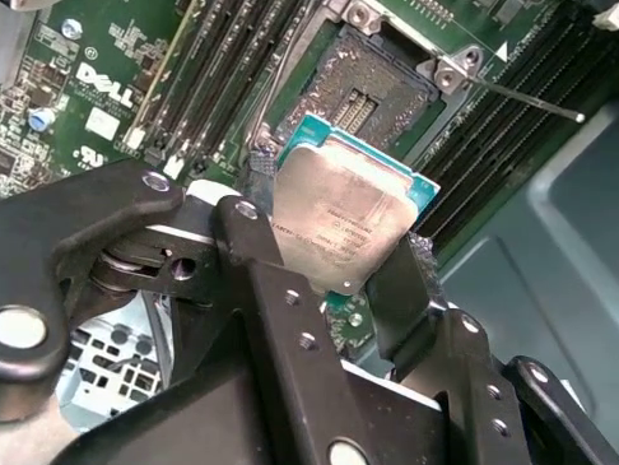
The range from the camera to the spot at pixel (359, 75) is 9 inches.
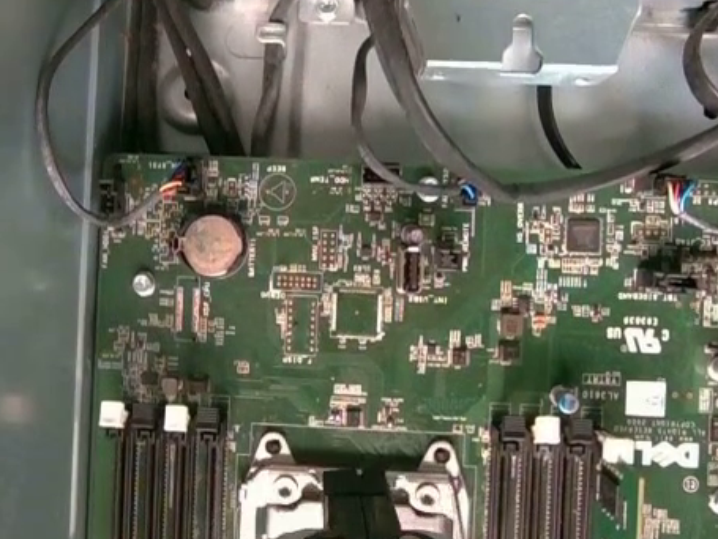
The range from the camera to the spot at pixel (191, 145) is 9 inches.
